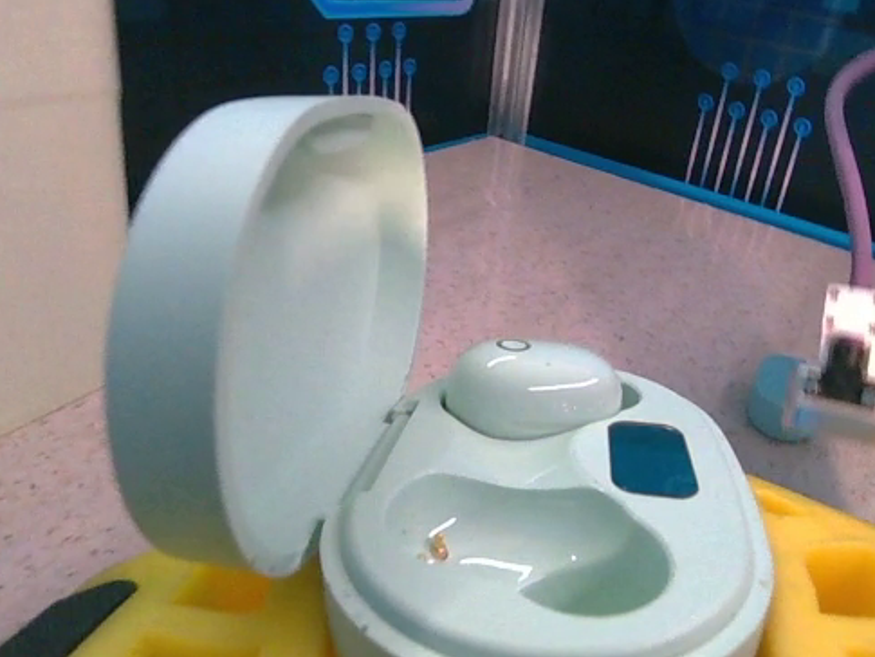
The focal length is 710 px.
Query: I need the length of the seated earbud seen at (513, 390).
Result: 20 mm
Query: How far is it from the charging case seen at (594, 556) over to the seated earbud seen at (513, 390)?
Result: 21 mm
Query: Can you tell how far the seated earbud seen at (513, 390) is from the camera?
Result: 75 mm
